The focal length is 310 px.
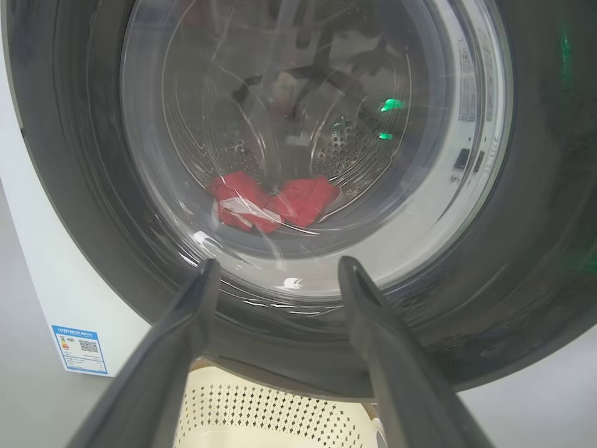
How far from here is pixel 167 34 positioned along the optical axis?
0.868ft

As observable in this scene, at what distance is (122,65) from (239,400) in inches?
17.84

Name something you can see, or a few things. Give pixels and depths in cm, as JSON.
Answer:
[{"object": "white boxy front-loading washing machine", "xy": [37, 249], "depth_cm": 34.0}]

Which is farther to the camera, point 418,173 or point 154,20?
point 418,173

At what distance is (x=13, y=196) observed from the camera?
30.2 cm

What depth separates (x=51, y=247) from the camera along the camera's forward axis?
0.34 m

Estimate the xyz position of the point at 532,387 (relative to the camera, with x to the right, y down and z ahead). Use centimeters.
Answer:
(49.5, 34.8, 65.7)

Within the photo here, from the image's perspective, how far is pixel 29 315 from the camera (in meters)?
0.56

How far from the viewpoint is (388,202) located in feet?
1.16

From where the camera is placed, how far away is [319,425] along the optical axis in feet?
1.50

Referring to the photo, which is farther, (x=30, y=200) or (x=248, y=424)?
(x=248, y=424)

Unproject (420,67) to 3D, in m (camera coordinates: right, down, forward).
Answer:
(0.116, -0.148, 0.288)

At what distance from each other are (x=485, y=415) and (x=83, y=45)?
0.81 m

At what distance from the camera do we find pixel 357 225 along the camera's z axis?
37.3 centimetres

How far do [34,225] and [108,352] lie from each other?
0.23 meters

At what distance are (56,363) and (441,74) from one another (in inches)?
27.87

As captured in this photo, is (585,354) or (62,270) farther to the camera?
(585,354)

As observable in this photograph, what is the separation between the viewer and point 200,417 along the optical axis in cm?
43.9
